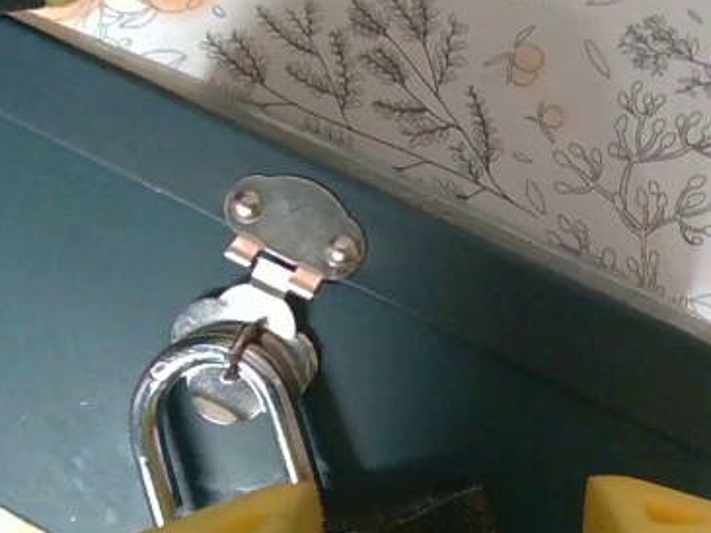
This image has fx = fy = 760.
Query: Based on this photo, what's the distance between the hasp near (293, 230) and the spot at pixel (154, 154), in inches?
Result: 1.0 inches
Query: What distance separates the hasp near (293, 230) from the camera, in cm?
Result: 11.2 centimetres
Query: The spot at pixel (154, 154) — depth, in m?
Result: 0.116 metres
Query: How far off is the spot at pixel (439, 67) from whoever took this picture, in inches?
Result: 9.4 inches
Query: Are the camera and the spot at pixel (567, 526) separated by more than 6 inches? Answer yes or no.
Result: no
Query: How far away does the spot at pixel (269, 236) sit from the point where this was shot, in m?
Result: 0.113 metres
